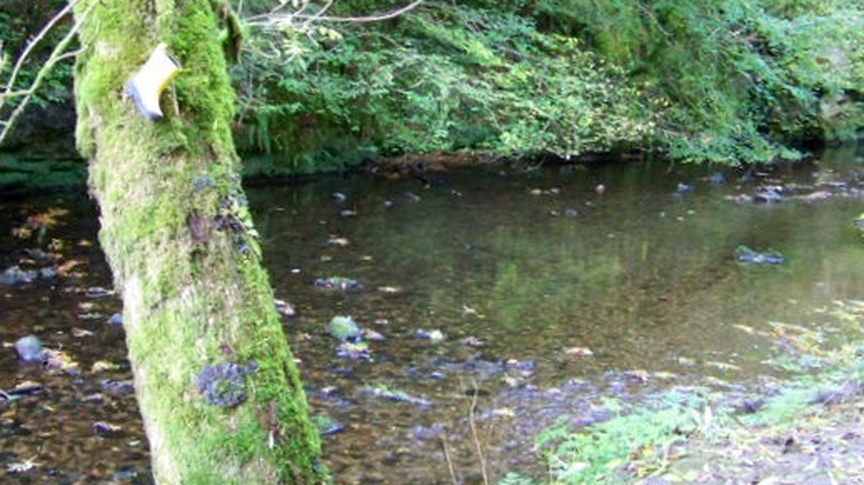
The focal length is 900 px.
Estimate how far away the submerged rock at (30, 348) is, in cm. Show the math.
Opposite edges: (14, 348), (44, 348)
Real size: about 20.4 cm
Size in the image = 44 - 14 = 30 px
Depth = focal length * real size / size in the image = 900 * 20.4 / 30 = 612.0 cm
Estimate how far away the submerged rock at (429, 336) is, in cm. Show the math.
Opposite edges: (413, 335), (446, 336)
Real size: about 25.2 cm
Size in the image = sqrt((446 - 413)^2 + (336 - 335)^2) = 33 px
Depth = focal length * real size / size in the image = 900 * 25.2 / 33 = 687.3 cm
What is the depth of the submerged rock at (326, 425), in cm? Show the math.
Opposite edges: (315, 426), (344, 426)
Real size: about 16.8 cm
Size in the image = 344 - 315 = 29 px
Depth = focal length * real size / size in the image = 900 * 16.8 / 29 = 521.4 cm
